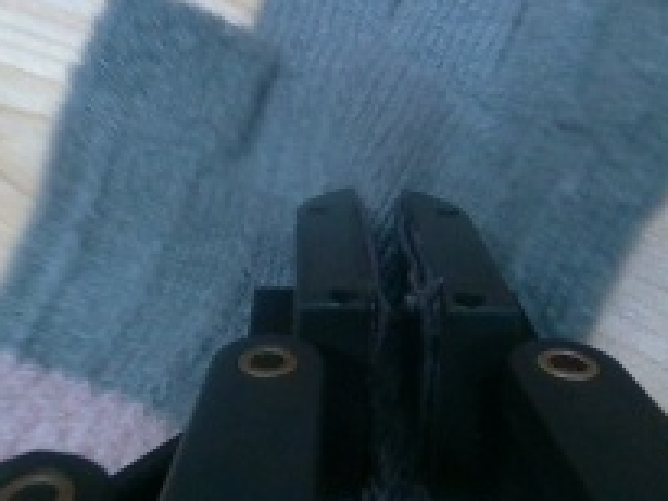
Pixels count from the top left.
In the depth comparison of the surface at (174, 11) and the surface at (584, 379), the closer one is the surface at (584, 379).
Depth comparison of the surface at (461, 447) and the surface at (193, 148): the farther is the surface at (193, 148).
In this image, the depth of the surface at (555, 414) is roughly 65 mm.
